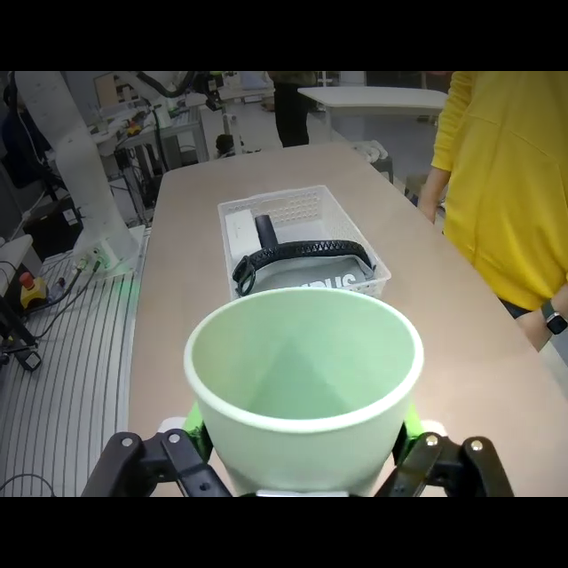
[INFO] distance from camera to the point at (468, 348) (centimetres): 35.7
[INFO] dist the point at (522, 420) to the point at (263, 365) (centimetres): 33.1
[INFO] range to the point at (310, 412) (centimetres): 14.1
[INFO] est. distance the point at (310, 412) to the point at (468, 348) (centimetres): 31.2
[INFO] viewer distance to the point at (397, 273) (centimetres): 47.9
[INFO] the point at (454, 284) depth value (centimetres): 43.6
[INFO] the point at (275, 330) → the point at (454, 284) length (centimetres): 40.9
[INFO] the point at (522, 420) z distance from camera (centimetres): 26.9
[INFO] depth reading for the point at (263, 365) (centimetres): 12.8
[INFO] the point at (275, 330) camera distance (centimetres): 12.5
